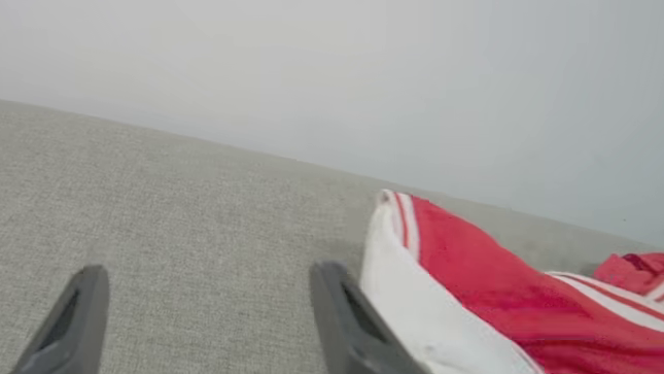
Work out how far the spot at pixel (479, 149) is from the camera's viewpoint. Report lengths in mm. No need to be exact. Reply in plain English. Estimated at 606 millimeters.
Which sits in front relative to the camera, the spot at pixel (402, 88) or the spot at pixel (162, 138)? Reply in plain English. The spot at pixel (162, 138).
Quick one: depth of the spot at pixel (376, 234) (mm)? No need to be exact. Reply in plain English. That's 247 millimeters.
So how far away from us is the spot at pixel (222, 269) in this picture (mm)? No need to be exact. Reply in plain English. 271 millimeters.
At what distance from the camera does the spot at pixel (70, 369) appear (mm)? No need to be exact. Reply in plain English. 73 millimeters, roughly.
Please tell me the depth of the spot at pixel (362, 136) as seen from the camera. Report lengths in mm. No need to be exact. Reply in plain English. The depth is 569 millimeters.
